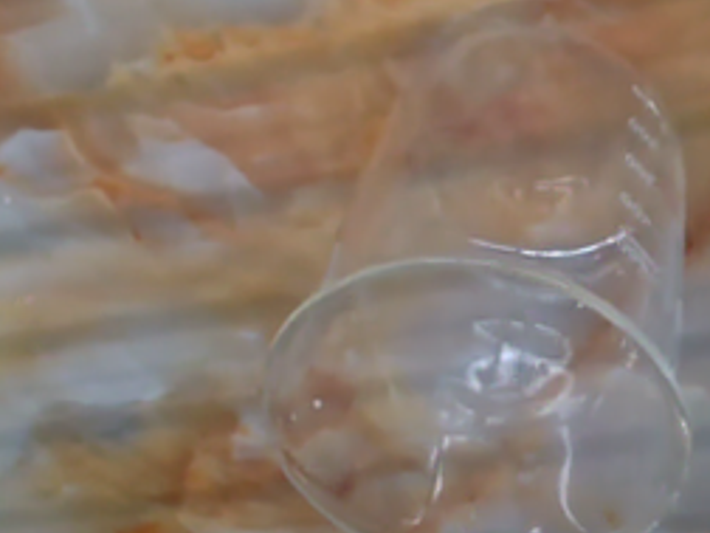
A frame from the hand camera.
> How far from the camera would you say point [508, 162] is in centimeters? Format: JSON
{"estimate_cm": 36.9}
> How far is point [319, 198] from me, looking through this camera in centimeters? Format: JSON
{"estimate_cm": 39.4}
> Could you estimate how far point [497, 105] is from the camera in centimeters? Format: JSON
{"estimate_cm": 36.0}
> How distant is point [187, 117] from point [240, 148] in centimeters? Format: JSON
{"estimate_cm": 1.8}
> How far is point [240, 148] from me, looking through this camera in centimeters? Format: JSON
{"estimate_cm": 39.1}
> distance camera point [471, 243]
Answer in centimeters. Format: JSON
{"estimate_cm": 37.4}
